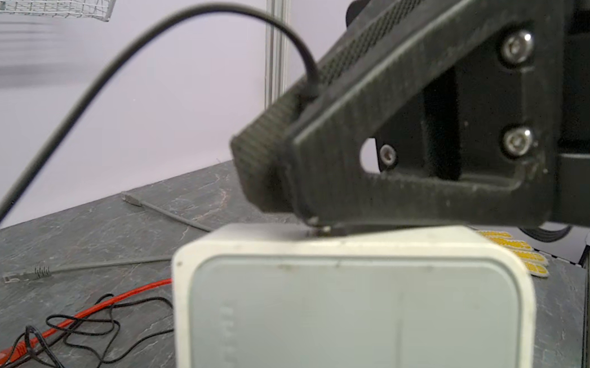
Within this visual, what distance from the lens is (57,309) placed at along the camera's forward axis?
0.434 metres

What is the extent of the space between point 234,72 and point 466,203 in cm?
83.0

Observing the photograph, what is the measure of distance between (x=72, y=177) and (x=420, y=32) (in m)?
0.680

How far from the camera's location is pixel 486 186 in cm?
8.9

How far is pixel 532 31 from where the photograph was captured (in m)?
0.085

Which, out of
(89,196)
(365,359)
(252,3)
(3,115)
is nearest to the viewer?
(365,359)

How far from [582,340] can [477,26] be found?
0.510 m

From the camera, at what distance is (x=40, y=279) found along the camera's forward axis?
48.0 centimetres

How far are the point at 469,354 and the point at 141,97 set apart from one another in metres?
0.727

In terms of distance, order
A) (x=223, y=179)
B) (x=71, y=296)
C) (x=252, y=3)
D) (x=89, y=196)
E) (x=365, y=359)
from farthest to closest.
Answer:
(x=252, y=3) → (x=223, y=179) → (x=89, y=196) → (x=71, y=296) → (x=365, y=359)

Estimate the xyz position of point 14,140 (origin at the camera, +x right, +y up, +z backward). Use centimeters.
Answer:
(-38.0, 5.3, -58.5)

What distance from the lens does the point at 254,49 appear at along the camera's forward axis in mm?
897

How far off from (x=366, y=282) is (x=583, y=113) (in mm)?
78

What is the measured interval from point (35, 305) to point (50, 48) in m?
0.344

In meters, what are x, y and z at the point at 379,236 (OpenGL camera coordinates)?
(0.017, -0.010, -0.074)

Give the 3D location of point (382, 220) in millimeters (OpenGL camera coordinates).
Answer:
(19, -7, -77)

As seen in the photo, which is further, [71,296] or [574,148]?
[71,296]

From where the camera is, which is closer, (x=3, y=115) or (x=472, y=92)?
(x=472, y=92)

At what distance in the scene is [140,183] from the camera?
74.5cm

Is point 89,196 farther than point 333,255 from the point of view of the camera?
Yes

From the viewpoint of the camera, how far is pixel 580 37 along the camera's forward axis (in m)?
0.092

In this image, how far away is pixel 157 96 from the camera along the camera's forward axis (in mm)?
735

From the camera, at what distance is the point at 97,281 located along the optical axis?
48.0 centimetres
